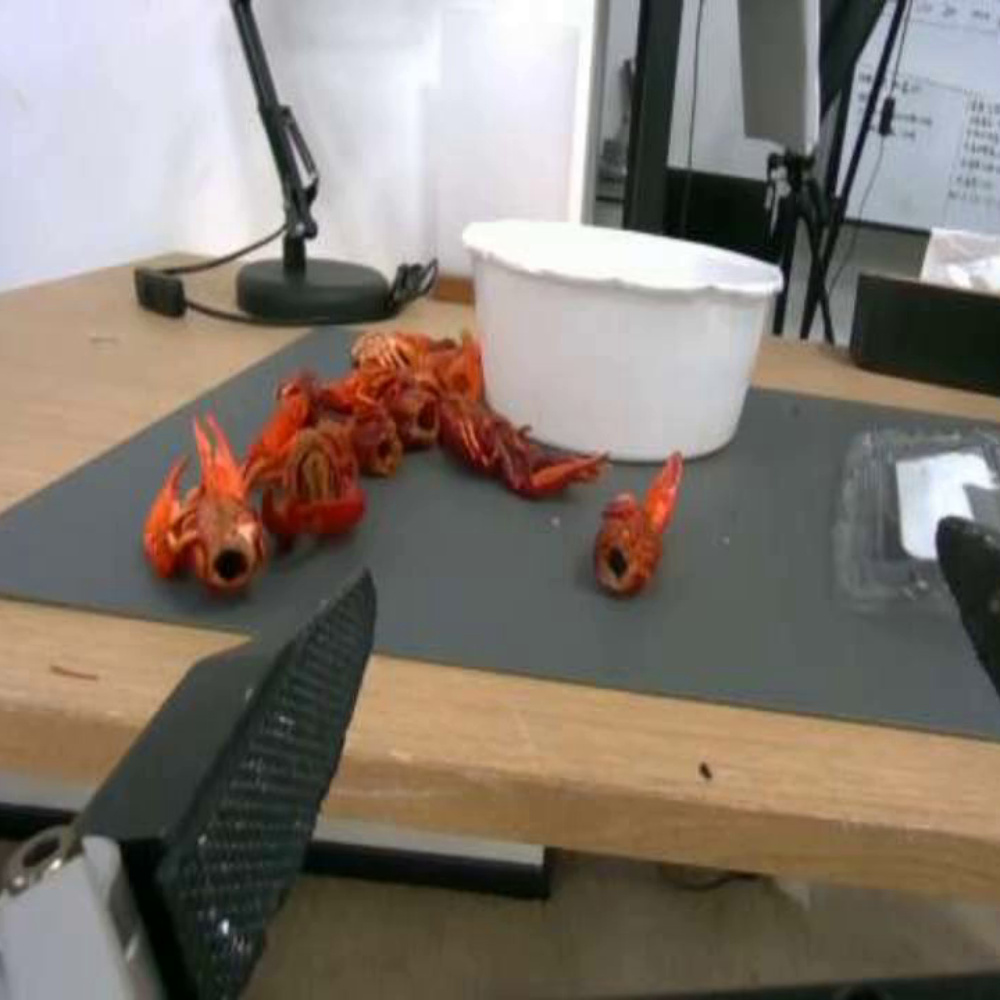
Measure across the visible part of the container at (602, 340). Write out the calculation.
True size ≈ 18.2 cm
Endpoints: (477, 316), (752, 370)
Size in the image = √((752 - 477)² + (370 - 316)²) = 280 px
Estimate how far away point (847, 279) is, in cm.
255.0
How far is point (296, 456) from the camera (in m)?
0.328
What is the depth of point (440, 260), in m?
0.771
